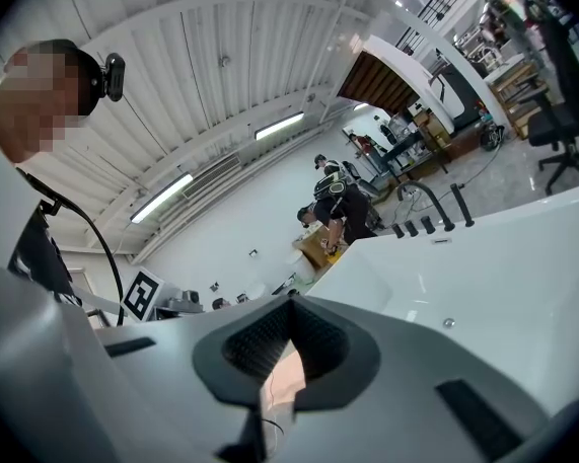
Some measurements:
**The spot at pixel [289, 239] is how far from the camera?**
3.19m.

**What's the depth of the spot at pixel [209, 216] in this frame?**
2.96m.

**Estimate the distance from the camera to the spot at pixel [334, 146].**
3.57m.

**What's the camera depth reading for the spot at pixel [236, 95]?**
1.50m.

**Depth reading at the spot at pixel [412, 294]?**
0.78m.

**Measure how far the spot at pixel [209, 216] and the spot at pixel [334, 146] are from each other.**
3.46m.

